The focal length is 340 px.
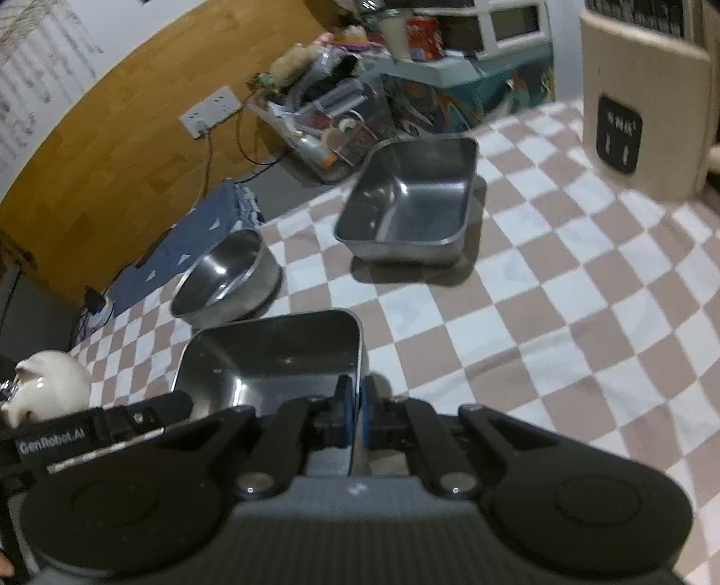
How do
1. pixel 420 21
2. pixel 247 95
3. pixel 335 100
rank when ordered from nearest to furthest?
pixel 420 21, pixel 335 100, pixel 247 95

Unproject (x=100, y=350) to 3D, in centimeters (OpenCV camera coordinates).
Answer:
(-40.2, 8.5, 41.1)

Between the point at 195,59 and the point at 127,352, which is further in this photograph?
the point at 195,59

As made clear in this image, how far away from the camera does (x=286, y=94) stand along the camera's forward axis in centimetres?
75.3

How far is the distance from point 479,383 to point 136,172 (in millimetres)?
1077

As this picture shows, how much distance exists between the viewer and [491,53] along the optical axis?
0.494 meters

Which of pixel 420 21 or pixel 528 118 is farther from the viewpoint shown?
pixel 420 21

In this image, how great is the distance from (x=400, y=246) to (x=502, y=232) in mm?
91

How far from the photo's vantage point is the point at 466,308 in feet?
0.791

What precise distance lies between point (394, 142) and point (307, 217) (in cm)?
12.6

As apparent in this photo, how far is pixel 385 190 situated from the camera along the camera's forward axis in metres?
0.341

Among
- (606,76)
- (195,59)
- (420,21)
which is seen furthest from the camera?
(195,59)

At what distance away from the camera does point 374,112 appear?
70.6 centimetres

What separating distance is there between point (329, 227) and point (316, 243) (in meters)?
0.022

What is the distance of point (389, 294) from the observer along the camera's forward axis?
273 millimetres

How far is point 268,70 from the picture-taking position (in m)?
0.827

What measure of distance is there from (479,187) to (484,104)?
1.344ft

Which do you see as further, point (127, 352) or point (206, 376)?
point (127, 352)

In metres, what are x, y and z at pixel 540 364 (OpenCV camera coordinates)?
(0.117, 0.046, 0.197)

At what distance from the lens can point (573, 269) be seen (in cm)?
22.3

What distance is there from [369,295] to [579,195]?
21.3 cm

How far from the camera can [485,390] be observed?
202mm

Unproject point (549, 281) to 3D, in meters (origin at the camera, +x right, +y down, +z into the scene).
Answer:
(0.140, -0.010, 0.226)
